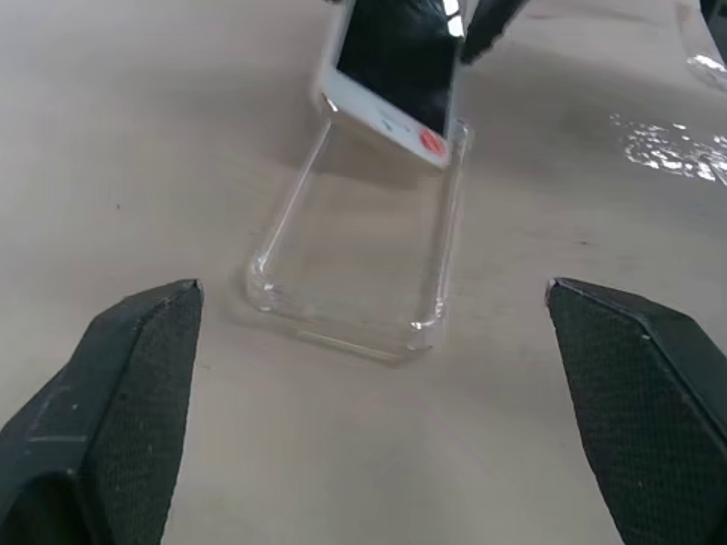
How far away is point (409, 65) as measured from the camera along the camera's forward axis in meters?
0.223

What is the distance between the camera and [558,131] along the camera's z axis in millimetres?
267

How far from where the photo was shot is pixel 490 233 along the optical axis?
20.8 centimetres

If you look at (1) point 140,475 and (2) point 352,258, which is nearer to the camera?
(1) point 140,475

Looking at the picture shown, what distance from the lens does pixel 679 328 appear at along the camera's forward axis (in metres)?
0.076

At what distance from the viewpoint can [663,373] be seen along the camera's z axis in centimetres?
7.1

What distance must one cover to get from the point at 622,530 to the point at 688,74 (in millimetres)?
330

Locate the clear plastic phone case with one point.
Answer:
(358, 251)

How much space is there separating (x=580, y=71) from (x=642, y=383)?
0.283 m

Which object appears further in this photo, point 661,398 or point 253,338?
point 253,338

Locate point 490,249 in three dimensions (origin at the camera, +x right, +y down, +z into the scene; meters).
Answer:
(0.042, -0.008, 0.201)

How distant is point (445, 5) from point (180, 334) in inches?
8.54

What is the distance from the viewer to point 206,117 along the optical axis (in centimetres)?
22.6

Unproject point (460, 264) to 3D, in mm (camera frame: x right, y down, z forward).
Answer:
(31, -2, 194)

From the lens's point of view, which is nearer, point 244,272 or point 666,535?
point 666,535

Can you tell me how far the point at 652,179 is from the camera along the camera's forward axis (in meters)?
0.252

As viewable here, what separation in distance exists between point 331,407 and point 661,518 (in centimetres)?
8.6

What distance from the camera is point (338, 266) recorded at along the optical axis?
0.183 metres
